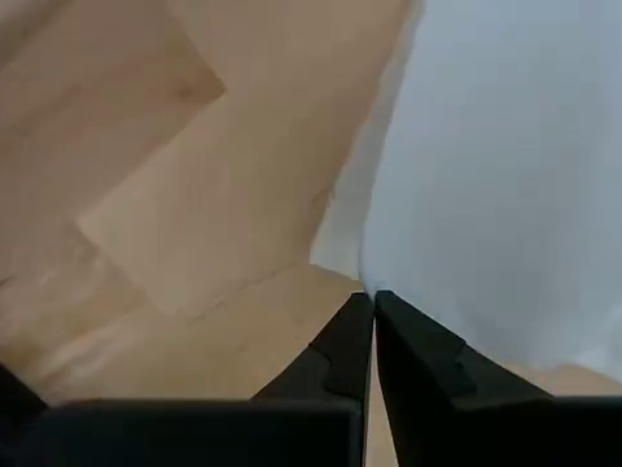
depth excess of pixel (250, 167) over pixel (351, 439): 9.7 cm
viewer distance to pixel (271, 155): 13.0 cm
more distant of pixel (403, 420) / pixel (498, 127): pixel (498, 127)
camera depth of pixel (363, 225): 13.5 cm
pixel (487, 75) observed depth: 12.1 cm
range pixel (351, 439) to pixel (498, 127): 11.6 cm
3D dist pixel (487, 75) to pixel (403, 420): 10.0 cm
